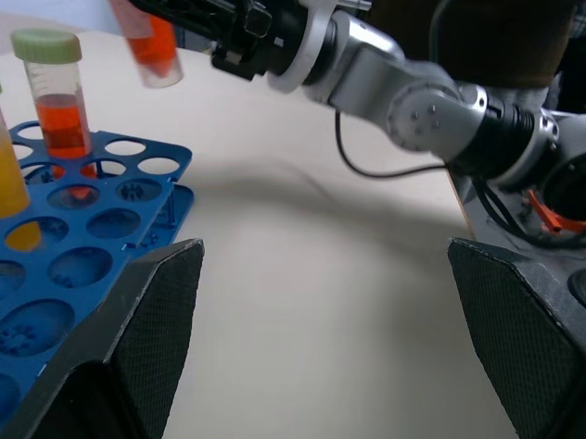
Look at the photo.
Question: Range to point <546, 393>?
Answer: 63 mm.

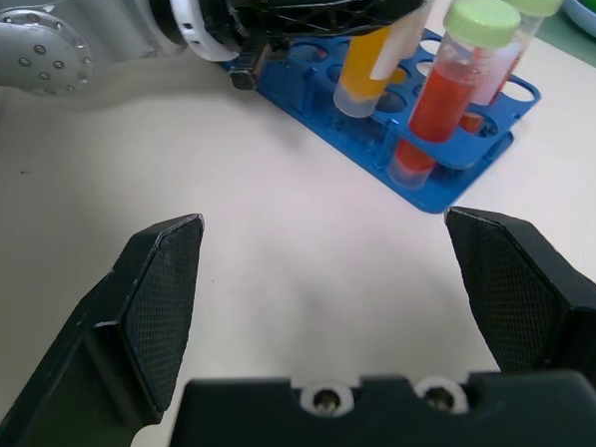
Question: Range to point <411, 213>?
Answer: 260 mm.

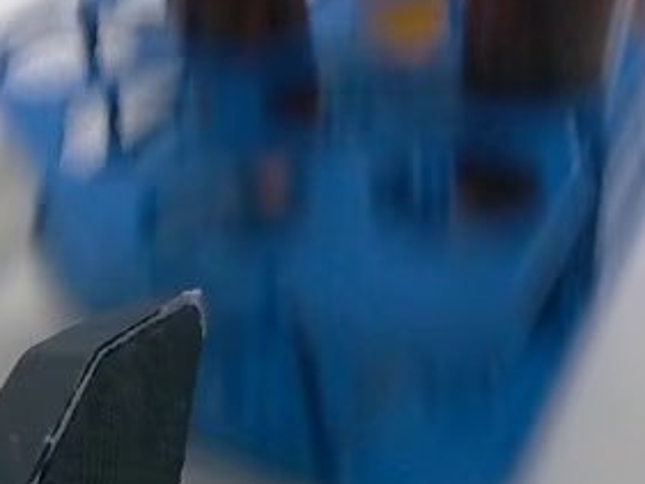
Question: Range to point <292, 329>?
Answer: 141 mm.

